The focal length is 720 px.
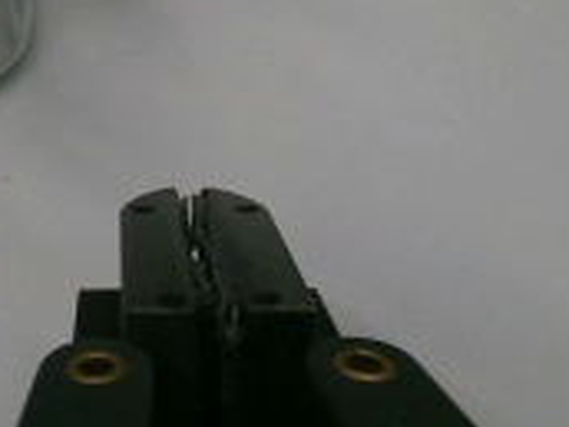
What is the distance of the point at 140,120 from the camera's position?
0.548 ft

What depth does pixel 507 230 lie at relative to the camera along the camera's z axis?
168mm

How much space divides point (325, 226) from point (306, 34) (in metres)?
0.05

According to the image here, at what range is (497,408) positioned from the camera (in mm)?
149

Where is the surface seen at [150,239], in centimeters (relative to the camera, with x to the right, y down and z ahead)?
(-1.7, 0.3, 9.2)

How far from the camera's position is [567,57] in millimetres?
194

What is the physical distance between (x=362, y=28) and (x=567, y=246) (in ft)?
0.23

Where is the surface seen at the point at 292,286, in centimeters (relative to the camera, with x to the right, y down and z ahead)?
(0.1, 0.8, 8.3)

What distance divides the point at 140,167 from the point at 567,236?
0.09 m

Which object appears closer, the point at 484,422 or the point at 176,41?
the point at 484,422

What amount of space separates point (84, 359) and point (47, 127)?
0.10 metres

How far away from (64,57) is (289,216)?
2.70 inches

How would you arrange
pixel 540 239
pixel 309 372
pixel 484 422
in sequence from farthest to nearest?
pixel 540 239, pixel 484 422, pixel 309 372

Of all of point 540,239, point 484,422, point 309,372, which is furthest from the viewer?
point 540,239

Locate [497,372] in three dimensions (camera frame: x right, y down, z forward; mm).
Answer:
(40, 31, 152)

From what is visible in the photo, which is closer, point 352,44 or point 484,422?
point 484,422

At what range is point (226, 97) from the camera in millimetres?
174

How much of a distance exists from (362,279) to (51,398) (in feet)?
0.33

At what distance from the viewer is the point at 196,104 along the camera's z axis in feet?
0.56

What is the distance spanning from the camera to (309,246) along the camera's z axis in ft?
0.52

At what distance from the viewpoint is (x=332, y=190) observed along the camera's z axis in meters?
0.17

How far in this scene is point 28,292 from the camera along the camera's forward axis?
14.3 cm

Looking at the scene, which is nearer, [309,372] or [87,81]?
[309,372]
